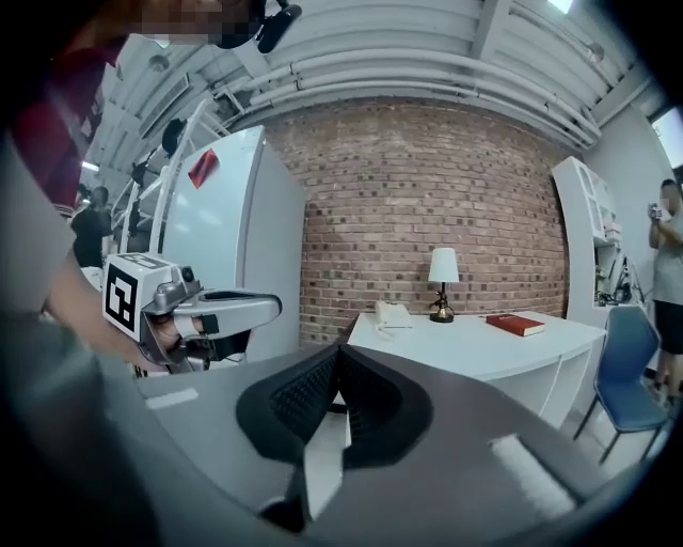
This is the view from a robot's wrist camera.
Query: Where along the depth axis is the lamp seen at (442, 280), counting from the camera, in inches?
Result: 28.9 inches
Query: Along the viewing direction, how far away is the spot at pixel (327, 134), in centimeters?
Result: 108.9 centimeters
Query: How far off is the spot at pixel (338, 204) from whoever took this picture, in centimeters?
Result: 104.5 centimeters
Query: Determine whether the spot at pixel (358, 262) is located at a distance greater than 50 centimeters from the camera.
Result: Yes
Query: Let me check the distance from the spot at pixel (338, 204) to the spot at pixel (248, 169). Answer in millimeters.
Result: 671 millimeters
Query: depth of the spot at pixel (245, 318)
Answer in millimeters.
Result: 145 millimeters
